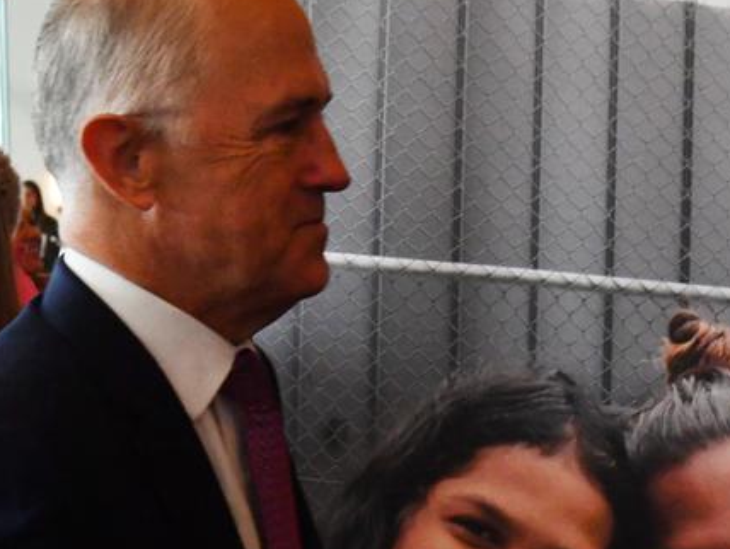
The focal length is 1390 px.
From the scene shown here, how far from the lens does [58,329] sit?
1.15 m

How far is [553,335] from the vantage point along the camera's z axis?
2.63 metres

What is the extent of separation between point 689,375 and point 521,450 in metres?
0.35

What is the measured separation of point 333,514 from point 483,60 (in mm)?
936

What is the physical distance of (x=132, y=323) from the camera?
1216mm

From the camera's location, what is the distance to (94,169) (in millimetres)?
1242

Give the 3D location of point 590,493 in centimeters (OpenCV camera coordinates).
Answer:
(42, 41, 261)

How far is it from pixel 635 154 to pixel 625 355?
0.38 m

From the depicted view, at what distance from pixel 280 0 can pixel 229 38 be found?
0.24ft

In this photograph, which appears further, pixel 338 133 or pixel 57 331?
pixel 338 133

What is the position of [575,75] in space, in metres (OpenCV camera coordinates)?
(0.39, -0.37, 2.59)

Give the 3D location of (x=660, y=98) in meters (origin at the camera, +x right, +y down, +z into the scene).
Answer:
(0.55, -0.33, 2.55)

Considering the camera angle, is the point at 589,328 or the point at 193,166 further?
the point at 589,328

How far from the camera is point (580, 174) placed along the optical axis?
261 centimetres

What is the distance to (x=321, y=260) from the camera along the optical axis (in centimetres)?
135

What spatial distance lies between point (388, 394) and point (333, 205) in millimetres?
386

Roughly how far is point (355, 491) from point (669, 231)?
2.61ft

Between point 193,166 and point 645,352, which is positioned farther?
point 645,352

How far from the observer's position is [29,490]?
3.34 feet

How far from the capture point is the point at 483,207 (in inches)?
104

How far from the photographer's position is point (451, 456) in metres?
2.68
